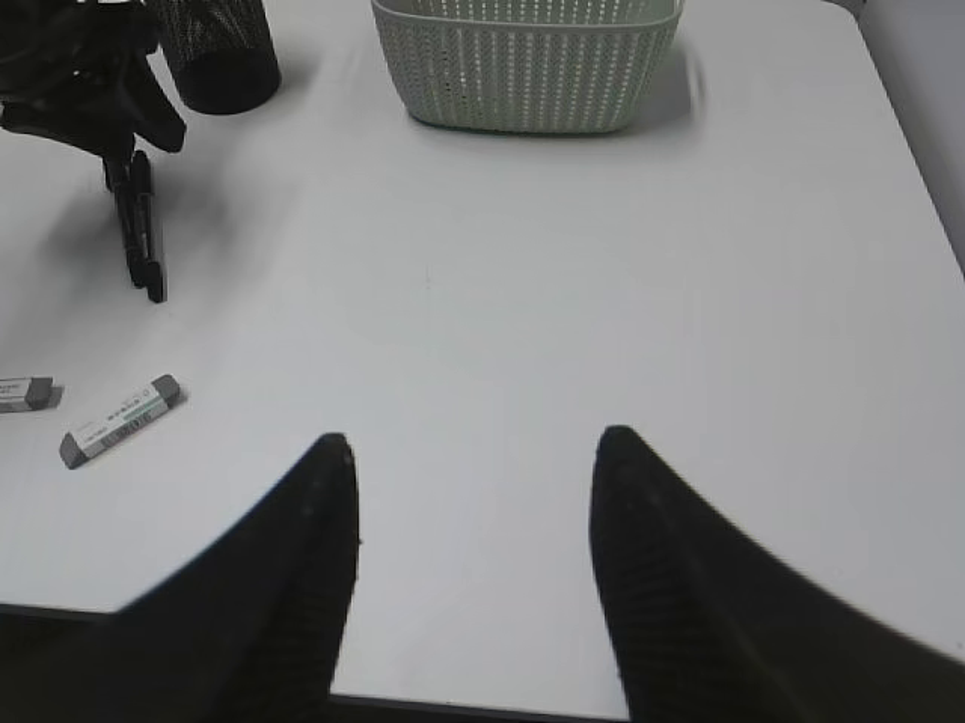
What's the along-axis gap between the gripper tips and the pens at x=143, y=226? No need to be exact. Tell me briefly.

35 centimetres.

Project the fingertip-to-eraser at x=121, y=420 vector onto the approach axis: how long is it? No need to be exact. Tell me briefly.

I'd say 22 centimetres.

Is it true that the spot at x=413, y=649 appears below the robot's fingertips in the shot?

Yes.

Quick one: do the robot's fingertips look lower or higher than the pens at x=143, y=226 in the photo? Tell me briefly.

The robot's fingertips are lower in the photo.

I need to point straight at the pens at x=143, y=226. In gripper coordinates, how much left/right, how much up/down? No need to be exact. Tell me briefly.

Go 20 centimetres to the left and 6 centimetres down.

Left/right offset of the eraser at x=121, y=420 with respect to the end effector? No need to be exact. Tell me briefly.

Estimate: 17 centimetres to the left.

